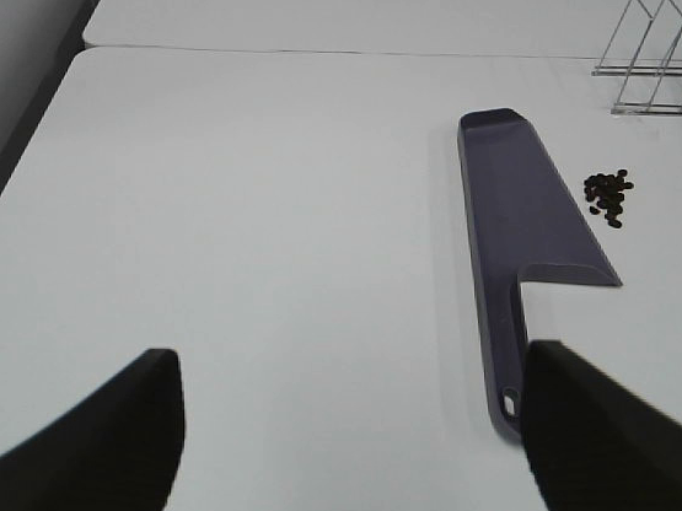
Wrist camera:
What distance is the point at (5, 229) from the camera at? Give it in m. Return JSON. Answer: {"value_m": 0.480}
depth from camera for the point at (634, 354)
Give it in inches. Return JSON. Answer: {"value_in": 16.7}
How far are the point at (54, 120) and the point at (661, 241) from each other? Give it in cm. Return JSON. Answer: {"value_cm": 54.4}
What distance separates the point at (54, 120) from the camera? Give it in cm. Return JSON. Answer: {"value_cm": 56.7}
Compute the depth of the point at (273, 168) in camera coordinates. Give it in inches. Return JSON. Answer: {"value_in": 21.1}
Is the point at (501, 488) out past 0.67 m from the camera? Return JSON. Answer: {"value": false}
